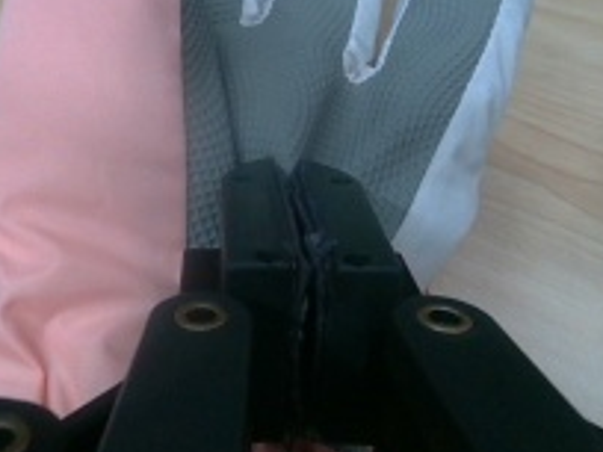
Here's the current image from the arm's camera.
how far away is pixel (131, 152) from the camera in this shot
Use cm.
11.6 cm

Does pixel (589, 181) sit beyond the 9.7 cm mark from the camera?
yes

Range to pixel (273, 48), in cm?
13.2 cm

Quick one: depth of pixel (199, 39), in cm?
12.0 cm

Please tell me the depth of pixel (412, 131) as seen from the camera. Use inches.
4.9 in

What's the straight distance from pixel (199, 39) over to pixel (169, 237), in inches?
1.5 in

